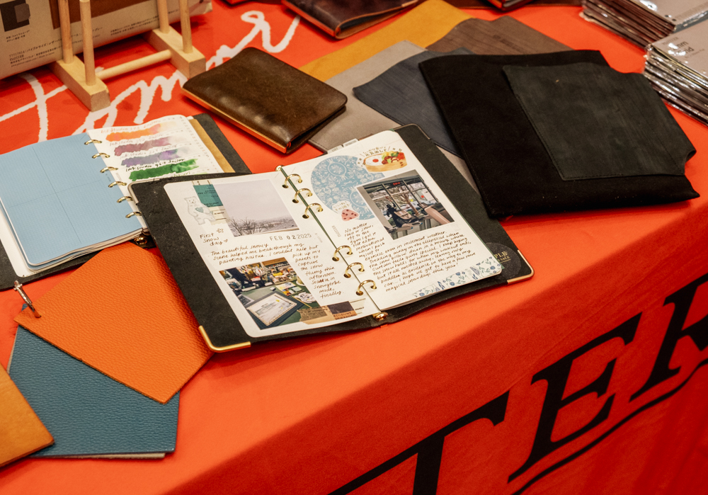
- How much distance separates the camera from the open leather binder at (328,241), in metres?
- 0.73 metres.
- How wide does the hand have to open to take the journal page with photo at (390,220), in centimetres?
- 10 centimetres.
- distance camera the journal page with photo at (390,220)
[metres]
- 0.75 metres.
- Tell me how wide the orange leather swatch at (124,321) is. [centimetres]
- 12 centimetres.
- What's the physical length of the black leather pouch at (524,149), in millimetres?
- 239 millimetres.
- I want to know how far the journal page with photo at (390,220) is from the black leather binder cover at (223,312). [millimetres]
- 163 millimetres.
